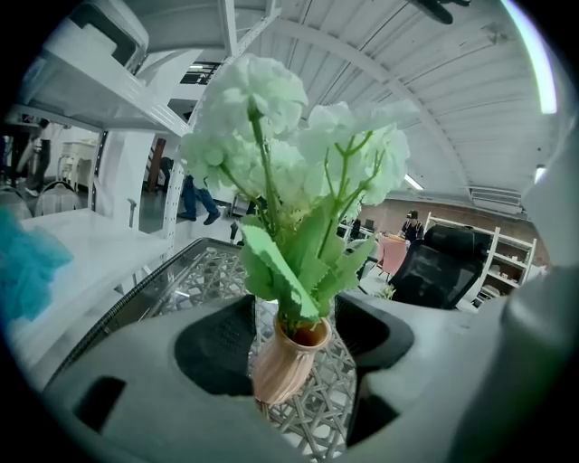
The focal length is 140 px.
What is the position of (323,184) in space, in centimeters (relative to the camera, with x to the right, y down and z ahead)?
(1.7, -2.5, 7.2)

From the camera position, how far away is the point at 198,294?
9.11 inches

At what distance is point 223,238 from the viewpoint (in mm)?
2142

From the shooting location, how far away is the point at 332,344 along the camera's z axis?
0.691ft

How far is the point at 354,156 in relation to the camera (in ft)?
0.212

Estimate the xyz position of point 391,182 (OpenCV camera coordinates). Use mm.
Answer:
(61, -29, 71)

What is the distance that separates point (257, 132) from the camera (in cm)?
6.0

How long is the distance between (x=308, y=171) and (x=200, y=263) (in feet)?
1.270

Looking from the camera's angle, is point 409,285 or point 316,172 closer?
point 316,172

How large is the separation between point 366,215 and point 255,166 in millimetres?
5596

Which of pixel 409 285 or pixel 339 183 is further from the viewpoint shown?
pixel 409 285

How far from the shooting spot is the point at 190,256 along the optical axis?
335 millimetres

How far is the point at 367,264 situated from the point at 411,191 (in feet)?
15.592

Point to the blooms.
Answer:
(271, 96)

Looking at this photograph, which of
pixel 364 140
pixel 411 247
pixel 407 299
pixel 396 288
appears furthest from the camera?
pixel 411 247

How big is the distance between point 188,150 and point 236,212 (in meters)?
4.098

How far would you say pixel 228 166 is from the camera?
7.1cm

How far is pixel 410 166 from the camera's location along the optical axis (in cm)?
271.8

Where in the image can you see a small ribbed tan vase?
(283, 367)
